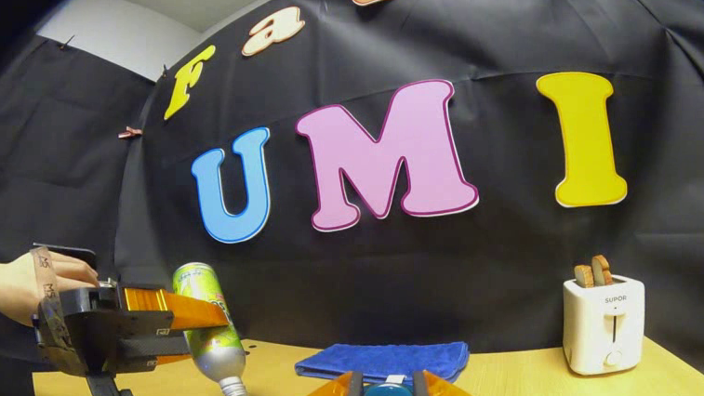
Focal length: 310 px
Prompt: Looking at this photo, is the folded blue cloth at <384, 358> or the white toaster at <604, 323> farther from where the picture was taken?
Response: folded blue cloth

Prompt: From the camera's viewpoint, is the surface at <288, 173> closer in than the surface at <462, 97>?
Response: no

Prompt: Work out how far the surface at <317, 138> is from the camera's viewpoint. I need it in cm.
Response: 76.3

